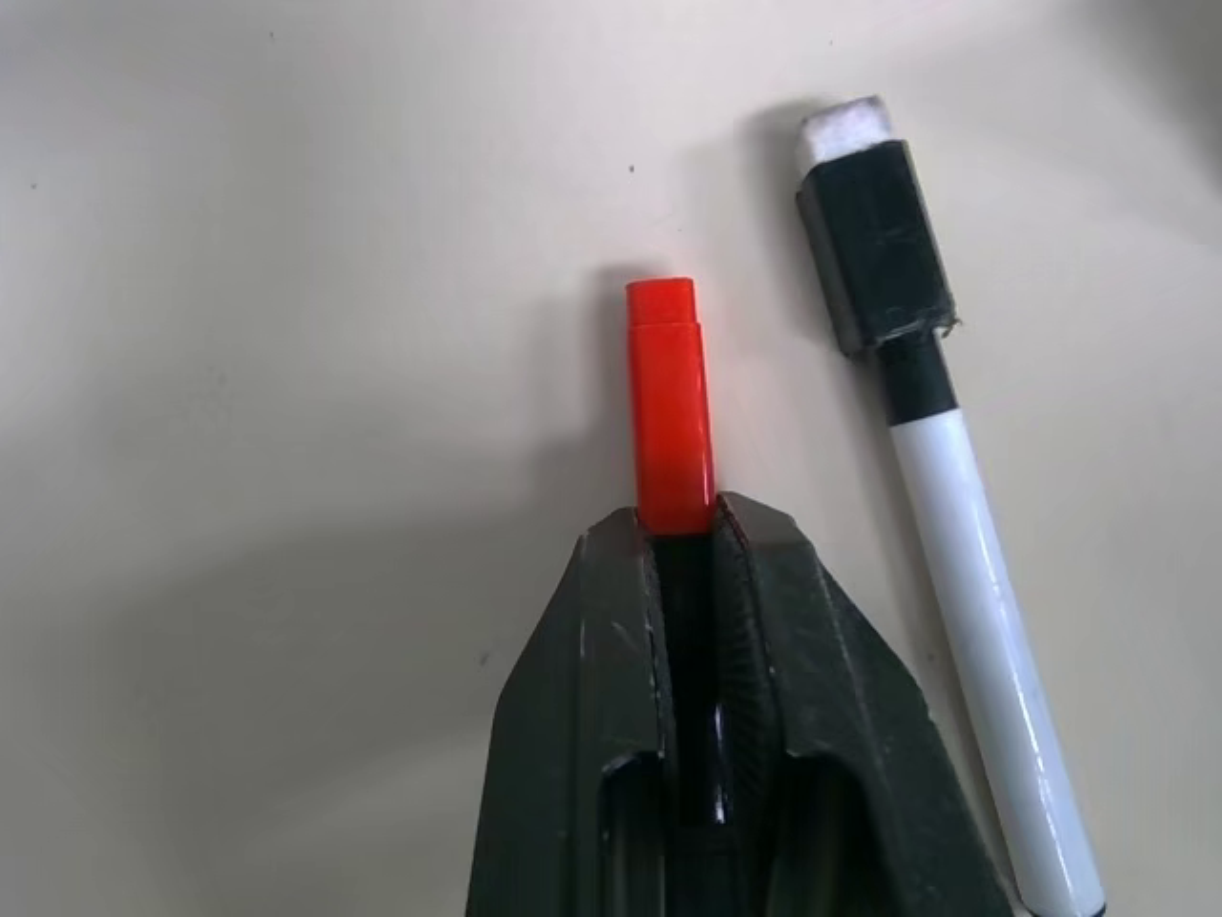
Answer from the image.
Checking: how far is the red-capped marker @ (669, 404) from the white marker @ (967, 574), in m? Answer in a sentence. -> The red-capped marker @ (669, 404) and the white marker @ (967, 574) sit about 0.045 m from each other.
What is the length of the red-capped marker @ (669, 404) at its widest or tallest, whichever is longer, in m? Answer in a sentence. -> At its longest, the red-capped marker @ (669, 404) measures roughly 0.034 m.
